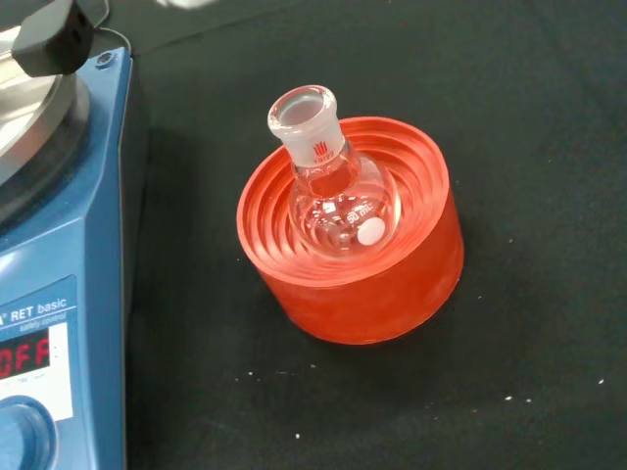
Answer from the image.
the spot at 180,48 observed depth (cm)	46.2
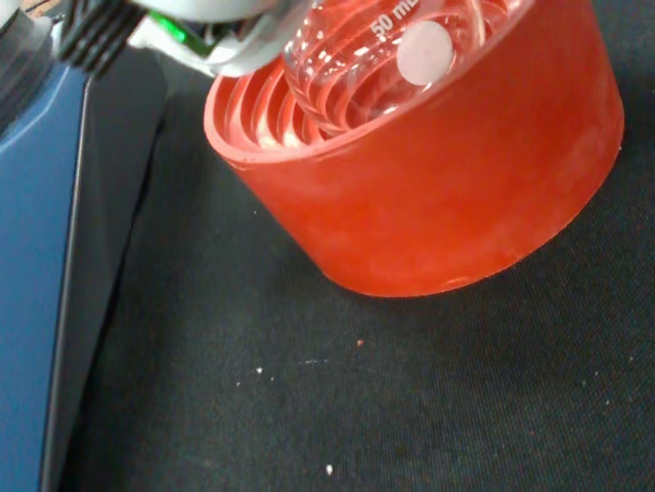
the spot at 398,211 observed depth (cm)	12.9
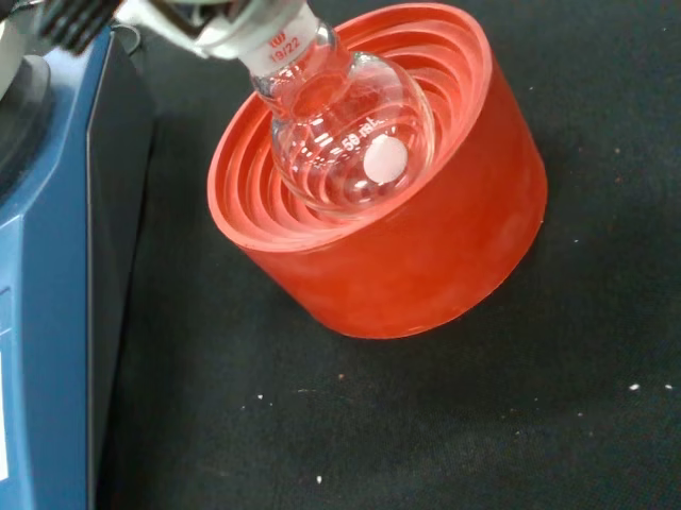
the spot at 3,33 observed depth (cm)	25.9
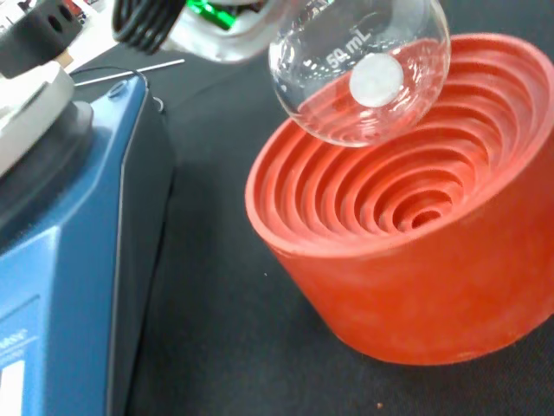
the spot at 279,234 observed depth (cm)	15.2
